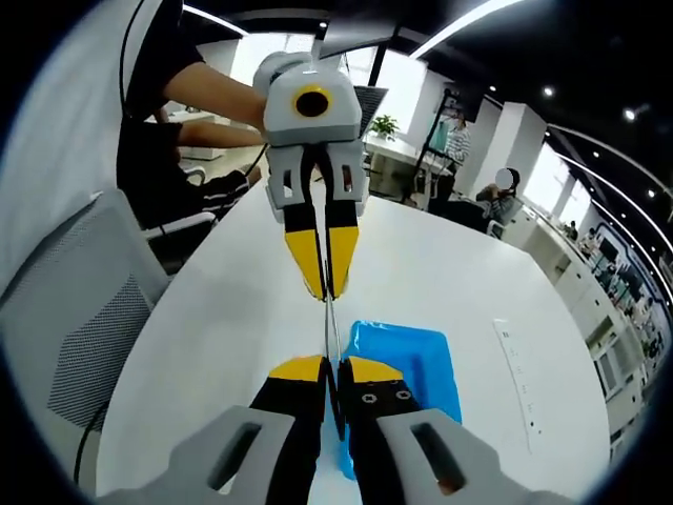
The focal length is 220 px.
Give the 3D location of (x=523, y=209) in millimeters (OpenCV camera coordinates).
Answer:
(2535, -644, 2197)

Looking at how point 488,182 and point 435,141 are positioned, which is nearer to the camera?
point 435,141

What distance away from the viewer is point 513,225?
7.733 feet

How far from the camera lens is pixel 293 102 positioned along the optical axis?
125 millimetres

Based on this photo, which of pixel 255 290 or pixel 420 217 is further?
pixel 420 217

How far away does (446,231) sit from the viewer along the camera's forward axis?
63.1 cm

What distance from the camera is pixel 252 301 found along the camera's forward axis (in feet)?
0.912

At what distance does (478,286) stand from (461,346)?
0.693 ft

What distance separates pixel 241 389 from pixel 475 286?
19.36 inches

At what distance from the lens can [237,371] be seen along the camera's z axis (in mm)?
199

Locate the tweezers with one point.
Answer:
[328,316]

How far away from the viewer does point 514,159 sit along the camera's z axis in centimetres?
275.4

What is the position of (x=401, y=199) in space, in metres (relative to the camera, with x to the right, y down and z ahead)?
(0.786, -0.713, 2.606)

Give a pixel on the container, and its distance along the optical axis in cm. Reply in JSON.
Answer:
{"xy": [410, 363], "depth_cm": 25.5}

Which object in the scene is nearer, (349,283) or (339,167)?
(339,167)

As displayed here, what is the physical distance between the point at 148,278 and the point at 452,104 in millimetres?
2072

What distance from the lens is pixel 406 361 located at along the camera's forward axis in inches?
10.09

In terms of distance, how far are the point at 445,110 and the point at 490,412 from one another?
2.013 meters

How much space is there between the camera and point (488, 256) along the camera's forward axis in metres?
0.591
